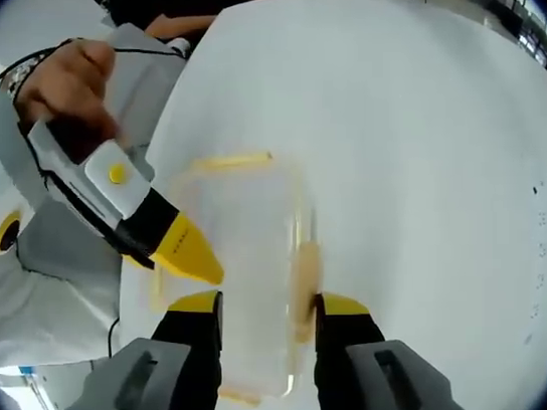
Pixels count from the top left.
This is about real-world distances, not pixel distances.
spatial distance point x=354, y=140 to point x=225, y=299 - 20.9 centimetres.
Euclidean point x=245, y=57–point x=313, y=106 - 16.0 centimetres.
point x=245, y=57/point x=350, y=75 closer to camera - Point x=350, y=75.
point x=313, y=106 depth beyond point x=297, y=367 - 6.3 centimetres.
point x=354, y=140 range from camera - 20.3 centimetres.
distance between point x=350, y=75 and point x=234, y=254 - 25.6 centimetres.
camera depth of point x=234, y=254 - 20.5 centimetres.
